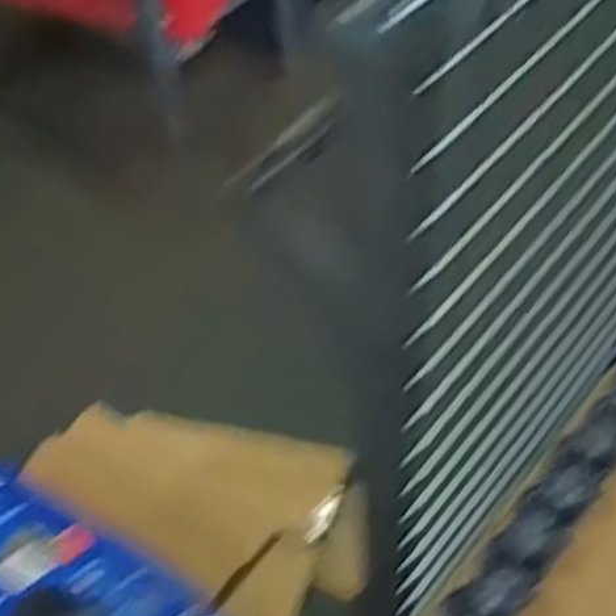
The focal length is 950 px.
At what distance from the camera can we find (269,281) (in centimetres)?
210.4

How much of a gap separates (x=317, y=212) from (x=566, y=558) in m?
1.067

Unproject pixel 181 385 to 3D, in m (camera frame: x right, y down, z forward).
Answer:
(-0.279, 0.174, 2.104)

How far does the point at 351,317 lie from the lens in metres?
2.081

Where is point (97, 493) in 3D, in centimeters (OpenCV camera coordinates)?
(-39.2, 34.6, 174.6)

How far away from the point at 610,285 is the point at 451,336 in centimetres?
25.6

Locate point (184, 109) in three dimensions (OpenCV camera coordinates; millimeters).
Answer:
(-284, -451, 2280)

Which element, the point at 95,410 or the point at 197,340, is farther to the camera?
the point at 197,340

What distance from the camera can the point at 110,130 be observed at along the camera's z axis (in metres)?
2.307

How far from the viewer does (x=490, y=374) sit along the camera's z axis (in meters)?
1.537

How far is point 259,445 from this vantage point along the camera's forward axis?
1.723 metres

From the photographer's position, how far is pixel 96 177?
2.267 meters

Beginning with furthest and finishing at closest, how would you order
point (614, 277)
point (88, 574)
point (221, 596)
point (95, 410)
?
point (95, 410) → point (221, 596) → point (614, 277) → point (88, 574)

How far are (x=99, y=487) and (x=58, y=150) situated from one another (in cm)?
92.1

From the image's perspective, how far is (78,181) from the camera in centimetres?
225.9

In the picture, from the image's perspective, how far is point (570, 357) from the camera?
1.502 metres

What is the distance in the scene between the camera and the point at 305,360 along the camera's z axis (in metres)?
2.097

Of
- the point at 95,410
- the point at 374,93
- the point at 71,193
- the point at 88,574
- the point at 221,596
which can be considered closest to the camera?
the point at 88,574

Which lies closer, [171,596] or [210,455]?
[171,596]

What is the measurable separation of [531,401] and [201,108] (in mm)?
1130

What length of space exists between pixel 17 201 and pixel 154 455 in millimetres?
815

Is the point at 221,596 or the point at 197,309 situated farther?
the point at 197,309

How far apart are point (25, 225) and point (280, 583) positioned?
42.70 inches
